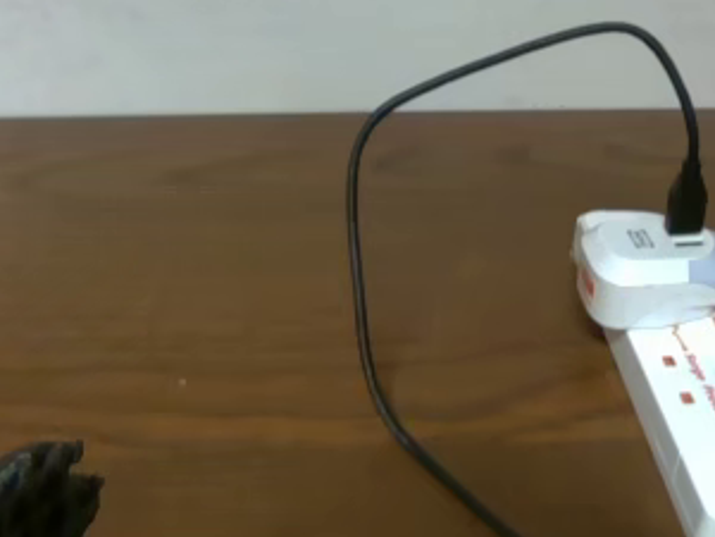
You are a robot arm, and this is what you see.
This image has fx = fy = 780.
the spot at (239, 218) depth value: 48.2 centimeters.
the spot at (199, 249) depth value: 45.6 centimeters.
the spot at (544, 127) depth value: 57.0 centimeters.
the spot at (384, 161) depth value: 53.3 centimeters.
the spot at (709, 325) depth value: 33.0 centimeters.
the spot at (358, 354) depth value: 37.2 centimeters.
